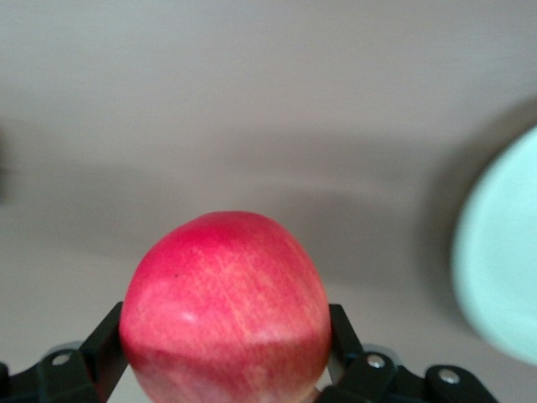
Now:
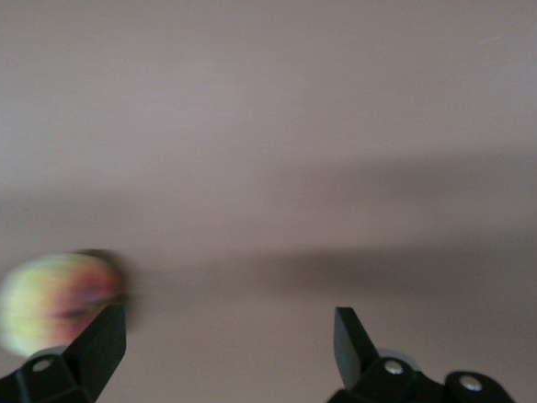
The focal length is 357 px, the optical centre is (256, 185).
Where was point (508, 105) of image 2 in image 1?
[392, 50]
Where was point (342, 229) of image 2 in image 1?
[219, 138]
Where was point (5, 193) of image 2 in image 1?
out of view
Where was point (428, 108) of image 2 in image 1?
[321, 34]
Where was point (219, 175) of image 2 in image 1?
[104, 56]
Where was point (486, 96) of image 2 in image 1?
[376, 36]
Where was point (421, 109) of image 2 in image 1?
[315, 34]
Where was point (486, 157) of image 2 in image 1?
[362, 96]
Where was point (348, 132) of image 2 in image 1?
[241, 40]
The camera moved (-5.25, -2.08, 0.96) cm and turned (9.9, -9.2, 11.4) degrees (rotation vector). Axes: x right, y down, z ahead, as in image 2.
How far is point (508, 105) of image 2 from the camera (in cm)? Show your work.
Match in image 1: (392, 50)
Lens distortion: small
Without the rotation = (392, 50) rotated by (-9.9, 9.2, -11.4) degrees = (427, 80)
Disparity in x = 427 - 508 = -81 px
Pixels from centre = 427 - 256 = 171 px
Depth = (focal length * move right - pixels from centre * move ahead) / disparity = (357 * (-5.25) - 171 * 0.96) / (-81) = (-1874.25 - 164.16) / (-81) = -2038.41 / (-81) = 25.2 cm
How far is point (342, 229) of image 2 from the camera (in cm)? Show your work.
Match in image 1: (219, 138)
Lens distortion: small
Without the rotation = (219, 138) rotated by (-9.9, 9.2, -11.4) degrees = (274, 202)
Disparity in x = 274 - 342 = -68 px
Pixels from centre = 274 - 256 = 18 px
Depth = (focal length * move right - pixels from centre * move ahead) / disparity = (357 * (-5.25) - 18 * 0.96) / (-68) = (-1874.25 - 17.28) / (-68) = -1891.53 / (-68) = 27.8 cm
